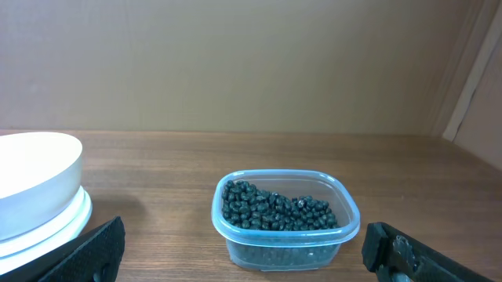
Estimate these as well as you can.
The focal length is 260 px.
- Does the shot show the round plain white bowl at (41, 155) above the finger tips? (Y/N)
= Y
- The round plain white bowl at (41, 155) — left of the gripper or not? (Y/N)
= Y
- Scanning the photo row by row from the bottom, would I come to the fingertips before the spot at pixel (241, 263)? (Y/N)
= N
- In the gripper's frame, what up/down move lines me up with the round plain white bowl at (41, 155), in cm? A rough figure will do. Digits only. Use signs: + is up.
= -10
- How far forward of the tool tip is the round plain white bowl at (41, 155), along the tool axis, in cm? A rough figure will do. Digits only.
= 24
